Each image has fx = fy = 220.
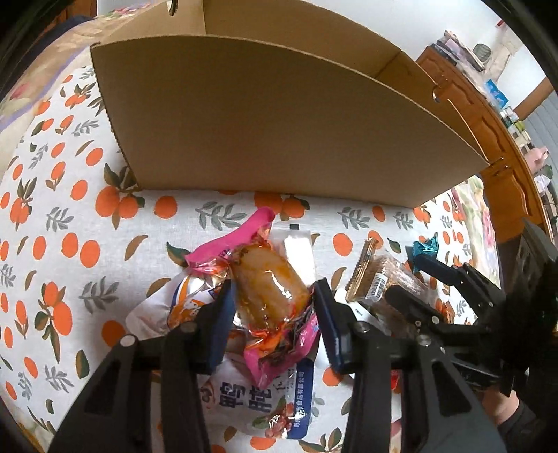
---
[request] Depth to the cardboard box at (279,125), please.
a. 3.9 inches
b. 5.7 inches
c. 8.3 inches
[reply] a. 3.9 inches
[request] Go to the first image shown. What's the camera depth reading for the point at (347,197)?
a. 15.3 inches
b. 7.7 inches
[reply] b. 7.7 inches
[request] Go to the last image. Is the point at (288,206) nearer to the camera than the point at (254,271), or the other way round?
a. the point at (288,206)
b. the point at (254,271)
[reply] b. the point at (254,271)
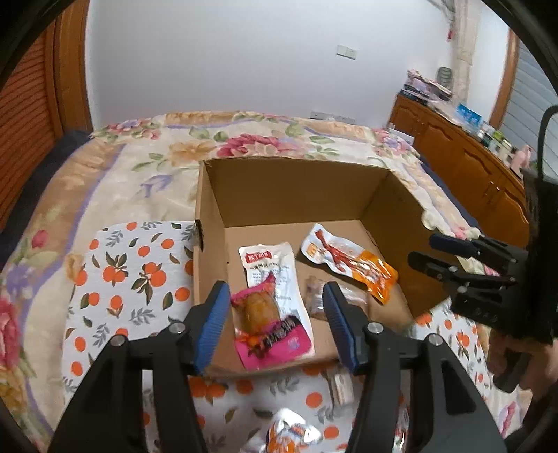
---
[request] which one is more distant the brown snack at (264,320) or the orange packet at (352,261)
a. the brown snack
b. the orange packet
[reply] b. the orange packet
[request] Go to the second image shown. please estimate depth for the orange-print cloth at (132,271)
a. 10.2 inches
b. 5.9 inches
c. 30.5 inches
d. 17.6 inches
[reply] a. 10.2 inches
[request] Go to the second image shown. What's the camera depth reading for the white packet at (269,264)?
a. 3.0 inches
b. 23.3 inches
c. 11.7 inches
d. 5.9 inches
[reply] c. 11.7 inches
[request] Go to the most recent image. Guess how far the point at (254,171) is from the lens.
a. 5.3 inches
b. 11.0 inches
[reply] b. 11.0 inches
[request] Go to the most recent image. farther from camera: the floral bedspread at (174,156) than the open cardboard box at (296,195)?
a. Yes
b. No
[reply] a. Yes
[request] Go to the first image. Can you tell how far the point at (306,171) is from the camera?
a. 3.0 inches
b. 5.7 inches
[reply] b. 5.7 inches
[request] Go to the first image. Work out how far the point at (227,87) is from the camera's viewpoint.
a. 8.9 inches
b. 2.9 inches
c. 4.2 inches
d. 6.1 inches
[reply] b. 2.9 inches
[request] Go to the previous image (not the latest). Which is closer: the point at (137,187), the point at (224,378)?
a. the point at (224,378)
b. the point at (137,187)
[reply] a. the point at (224,378)
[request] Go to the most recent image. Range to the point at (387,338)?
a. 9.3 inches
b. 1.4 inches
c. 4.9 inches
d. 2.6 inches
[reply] d. 2.6 inches
